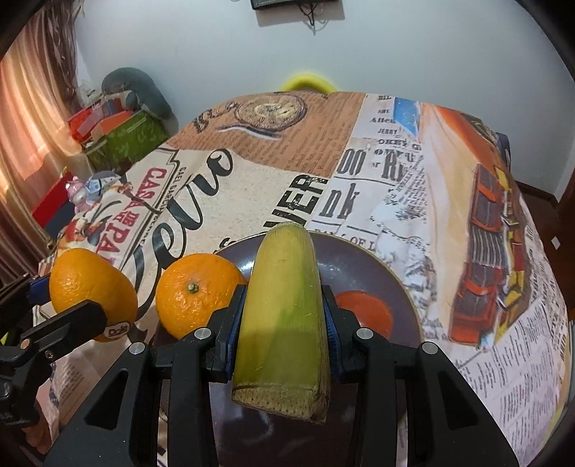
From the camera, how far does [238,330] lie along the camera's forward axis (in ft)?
0.273

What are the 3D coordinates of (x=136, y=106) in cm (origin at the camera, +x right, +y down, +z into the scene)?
(-91.5, -83.1, 100.1)

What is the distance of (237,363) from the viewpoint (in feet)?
0.230

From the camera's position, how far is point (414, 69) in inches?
27.06

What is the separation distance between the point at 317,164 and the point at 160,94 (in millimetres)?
1351

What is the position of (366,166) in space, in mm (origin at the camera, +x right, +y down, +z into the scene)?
(106, -88, 252)

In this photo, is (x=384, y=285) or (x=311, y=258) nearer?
(x=311, y=258)

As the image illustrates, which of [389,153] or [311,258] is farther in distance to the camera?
[389,153]

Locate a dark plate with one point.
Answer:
(359, 259)

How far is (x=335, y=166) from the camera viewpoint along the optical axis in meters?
0.268

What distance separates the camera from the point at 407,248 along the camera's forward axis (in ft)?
0.574

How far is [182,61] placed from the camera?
886 mm

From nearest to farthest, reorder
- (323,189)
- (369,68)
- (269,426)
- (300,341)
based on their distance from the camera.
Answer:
1. (300,341)
2. (269,426)
3. (323,189)
4. (369,68)

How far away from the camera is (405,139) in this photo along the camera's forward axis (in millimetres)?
260

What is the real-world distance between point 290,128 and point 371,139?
13.0cm

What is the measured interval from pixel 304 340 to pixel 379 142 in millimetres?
294

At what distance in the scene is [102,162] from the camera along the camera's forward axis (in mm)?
1014

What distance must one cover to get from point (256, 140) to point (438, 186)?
0.261m
